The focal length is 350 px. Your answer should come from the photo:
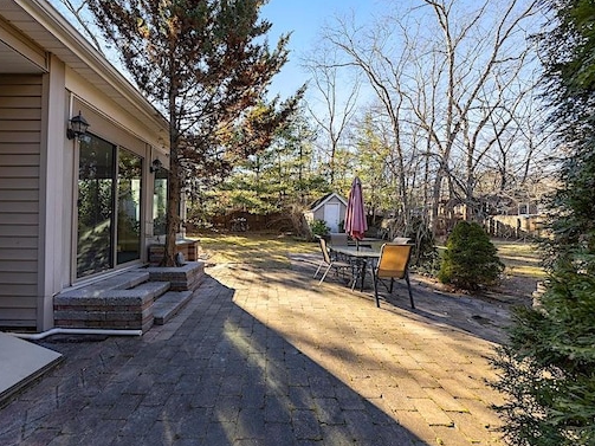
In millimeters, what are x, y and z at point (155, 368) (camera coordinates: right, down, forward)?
(-1136, 1161, 2717)

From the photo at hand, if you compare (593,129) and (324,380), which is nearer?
(593,129)

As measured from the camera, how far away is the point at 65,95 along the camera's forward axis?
11.6 ft

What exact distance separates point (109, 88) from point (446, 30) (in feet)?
27.0

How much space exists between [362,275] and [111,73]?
478 centimetres

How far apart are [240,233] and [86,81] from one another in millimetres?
14963

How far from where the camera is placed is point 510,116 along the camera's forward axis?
9.22 meters

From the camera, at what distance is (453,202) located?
25.7 feet

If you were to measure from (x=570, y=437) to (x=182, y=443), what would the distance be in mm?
1667

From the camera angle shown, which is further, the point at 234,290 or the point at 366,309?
the point at 234,290

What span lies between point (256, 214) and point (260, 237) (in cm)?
143

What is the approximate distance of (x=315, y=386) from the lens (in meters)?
2.57

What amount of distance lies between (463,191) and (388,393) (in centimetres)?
617

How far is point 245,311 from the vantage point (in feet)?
14.9

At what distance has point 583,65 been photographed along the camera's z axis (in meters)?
1.36

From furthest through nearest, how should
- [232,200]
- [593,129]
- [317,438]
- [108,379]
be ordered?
[232,200] → [108,379] → [317,438] → [593,129]

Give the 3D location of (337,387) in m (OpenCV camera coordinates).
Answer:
(0.28, 1.19, 2.57)

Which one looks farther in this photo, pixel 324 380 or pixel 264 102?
pixel 264 102

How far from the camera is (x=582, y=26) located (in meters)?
1.31

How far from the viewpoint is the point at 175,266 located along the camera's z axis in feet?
18.4

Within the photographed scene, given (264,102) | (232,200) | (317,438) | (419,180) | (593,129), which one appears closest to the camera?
(593,129)

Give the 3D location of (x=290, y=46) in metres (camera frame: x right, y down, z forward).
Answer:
(-0.14, -3.17, 6.32)

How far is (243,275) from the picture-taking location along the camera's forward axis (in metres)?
7.48
